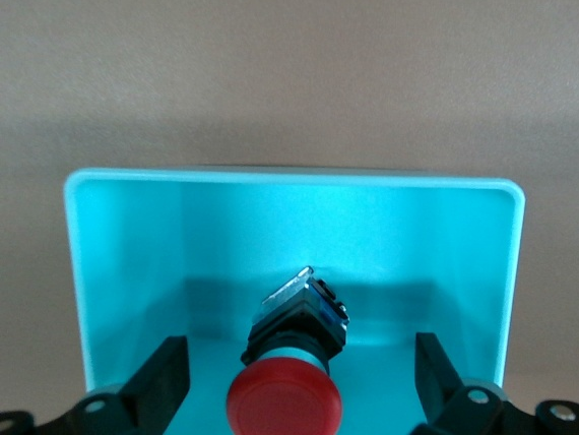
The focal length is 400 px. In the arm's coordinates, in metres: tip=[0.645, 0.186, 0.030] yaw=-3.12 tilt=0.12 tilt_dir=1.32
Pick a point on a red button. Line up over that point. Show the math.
Red button: pixel (280, 396)
Going straight down, the gripper lands at: (303, 344)
Error right in the image ≈ -0.003 m
Error up in the image ≈ 0.007 m (measured in the arm's xy plane; from this camera angle, the point appears below the landing spot)
Image right, in the arm's axes = (cos(yaw), sin(yaw)) = (cos(-3.12), sin(-3.12)) = (-1.000, -0.022)
Image up, in the arm's axes = (-sin(yaw), cos(yaw)) = (0.022, -1.000)
Move = error right · image right + error up · image up = -0.003 · (-1.000, -0.022) + 0.007 · (0.022, -1.000) = (0.003, -0.007) m
Goal = tip + move = (0.645, 0.186) + (0.003, -0.007) = (0.648, 0.179) m
Length of the move = √(0.003² + (-0.007)²) = 0.008 m
Lined up already (within 0.02 m)? 0.008 < 0.02, so yes
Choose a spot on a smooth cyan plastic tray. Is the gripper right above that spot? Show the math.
Smooth cyan plastic tray: pixel (181, 251)
Going straight down, the gripper lands at: (303, 344)
Error right in the image ≈ -0.062 m
Error up in the image ≈ 0.029 m
Image right, in the arm's axes = (cos(yaw), sin(yaw)) = (cos(-3.12), sin(-3.12)) = (-1.000, -0.022)
Image up, in the arm's axes = (-sin(yaw), cos(yaw)) = (0.022, -1.000)
Move = error right · image right + error up · image up = -0.062 · (-1.000, -0.022) + 0.029 · (0.022, -1.000) = (0.063, -0.028) m
Goal = tip + move = (0.645, 0.186) + (0.063, -0.028) = (0.708, 0.158) m
Length of the move = √(0.063² + (-0.028)²) = 0.069 m
Lined up (within 0.02 m)? 0.069 ≥ 0.02, so no
